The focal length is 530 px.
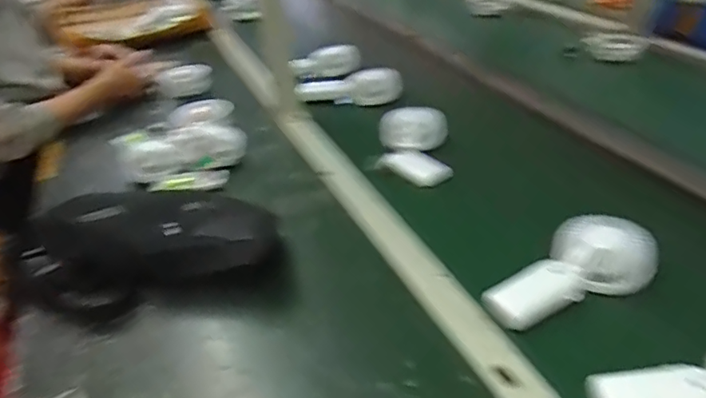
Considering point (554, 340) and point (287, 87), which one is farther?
point (287, 87)

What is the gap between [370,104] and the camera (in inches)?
41.19

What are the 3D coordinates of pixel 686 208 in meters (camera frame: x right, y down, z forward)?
(0.455, 0.013, 0.718)

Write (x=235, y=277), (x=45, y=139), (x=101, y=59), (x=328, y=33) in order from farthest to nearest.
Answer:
(x=328, y=33)
(x=101, y=59)
(x=45, y=139)
(x=235, y=277)

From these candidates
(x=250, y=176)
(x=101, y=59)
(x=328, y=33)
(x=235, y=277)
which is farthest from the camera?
(x=328, y=33)

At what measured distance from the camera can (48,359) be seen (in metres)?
0.524

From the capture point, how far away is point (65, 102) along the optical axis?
100.8 cm

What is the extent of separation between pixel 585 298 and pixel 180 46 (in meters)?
1.328

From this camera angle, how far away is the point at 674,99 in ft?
3.726

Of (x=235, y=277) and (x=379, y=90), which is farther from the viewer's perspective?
(x=379, y=90)

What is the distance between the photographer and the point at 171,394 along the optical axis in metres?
0.476

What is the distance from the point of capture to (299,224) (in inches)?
26.29

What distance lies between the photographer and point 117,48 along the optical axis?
3.743ft

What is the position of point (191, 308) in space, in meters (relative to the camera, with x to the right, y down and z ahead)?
(-0.172, 0.116, 0.559)

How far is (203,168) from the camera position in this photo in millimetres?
789

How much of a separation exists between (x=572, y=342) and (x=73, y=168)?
747 mm

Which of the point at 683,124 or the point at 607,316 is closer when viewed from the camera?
the point at 607,316

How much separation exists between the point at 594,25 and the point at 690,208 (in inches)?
29.05

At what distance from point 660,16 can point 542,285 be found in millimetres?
970

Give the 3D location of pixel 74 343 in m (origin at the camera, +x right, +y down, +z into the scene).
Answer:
(-0.285, 0.148, 0.539)

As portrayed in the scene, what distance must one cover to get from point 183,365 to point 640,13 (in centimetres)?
124.0

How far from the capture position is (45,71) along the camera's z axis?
3.772 feet

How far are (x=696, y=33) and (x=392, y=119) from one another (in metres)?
0.794
